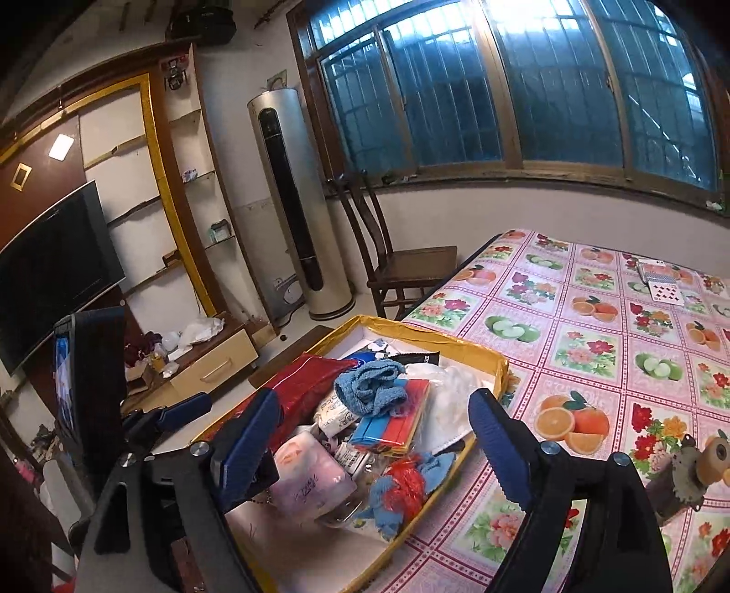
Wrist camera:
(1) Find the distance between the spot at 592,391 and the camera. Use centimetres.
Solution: 24.7
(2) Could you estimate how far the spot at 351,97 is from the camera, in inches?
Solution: 65.6
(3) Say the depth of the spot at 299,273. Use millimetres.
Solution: 2024
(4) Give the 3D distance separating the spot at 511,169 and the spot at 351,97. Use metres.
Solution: 1.334
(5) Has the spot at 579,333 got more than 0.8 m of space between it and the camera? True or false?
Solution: false
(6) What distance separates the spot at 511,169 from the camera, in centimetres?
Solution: 121.1
